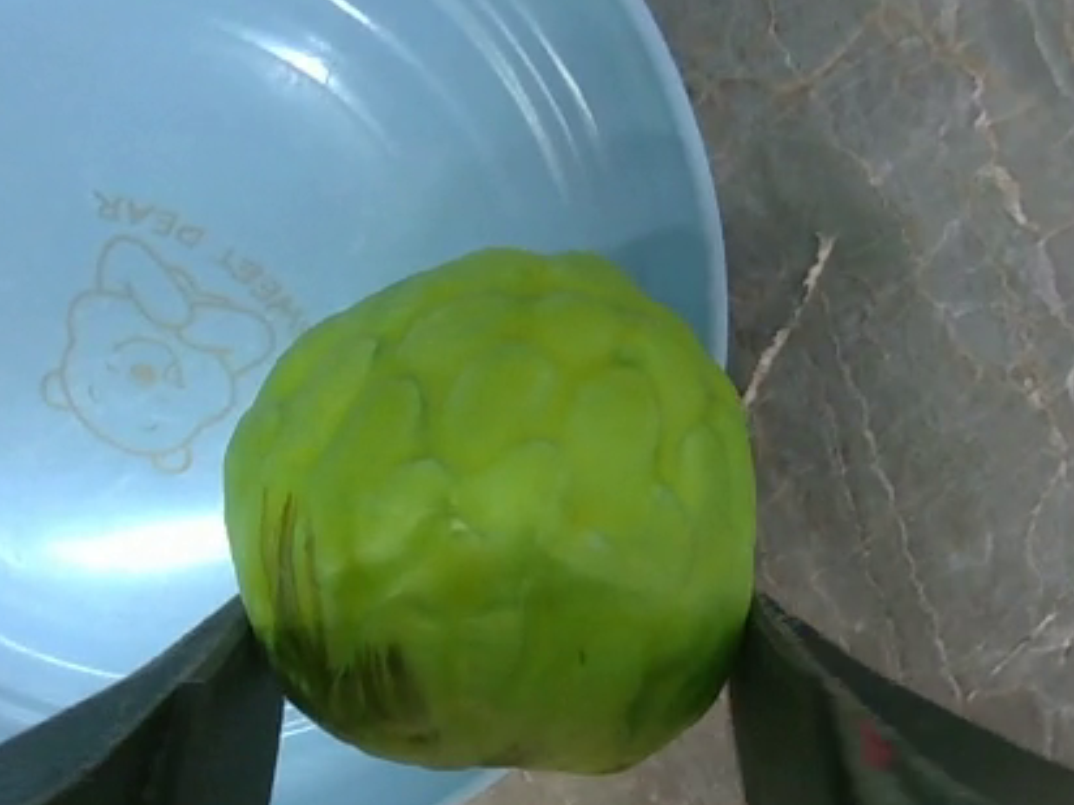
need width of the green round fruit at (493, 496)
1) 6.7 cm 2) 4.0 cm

1

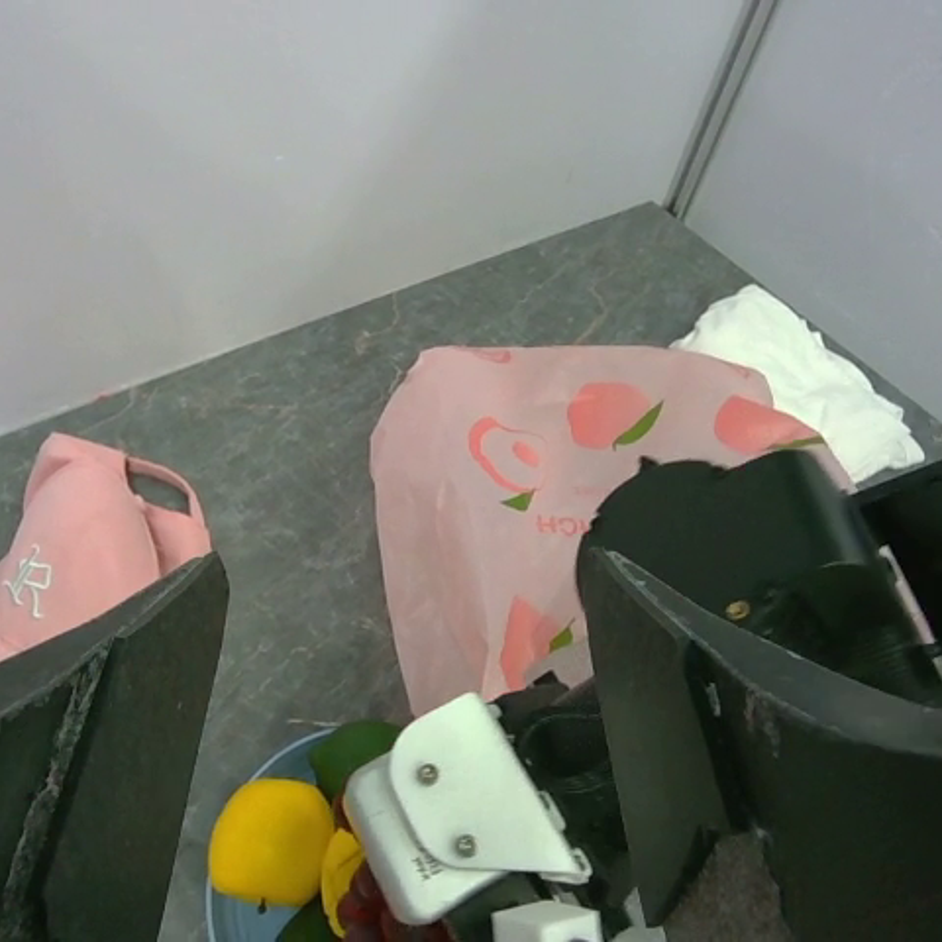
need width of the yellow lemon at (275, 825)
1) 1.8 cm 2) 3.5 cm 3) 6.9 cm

3

